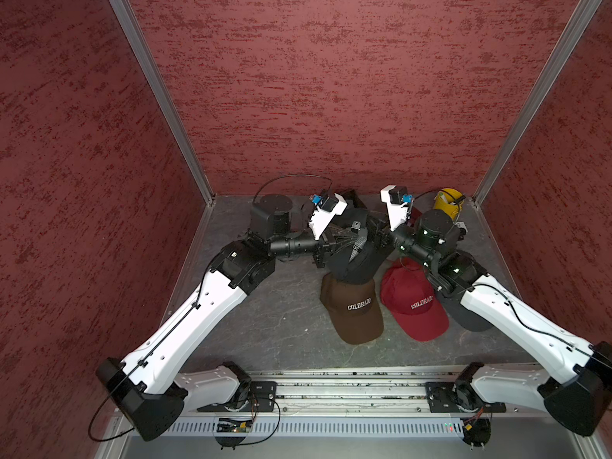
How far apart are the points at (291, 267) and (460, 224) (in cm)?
69.3
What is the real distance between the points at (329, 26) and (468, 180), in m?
0.813
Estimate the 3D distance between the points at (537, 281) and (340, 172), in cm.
79.1
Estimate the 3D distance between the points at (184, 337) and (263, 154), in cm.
81.4
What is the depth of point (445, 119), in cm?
97.9
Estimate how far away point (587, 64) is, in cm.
74.6
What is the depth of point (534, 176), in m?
0.936
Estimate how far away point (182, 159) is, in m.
1.067
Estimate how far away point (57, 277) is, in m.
0.577
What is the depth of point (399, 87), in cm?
89.1
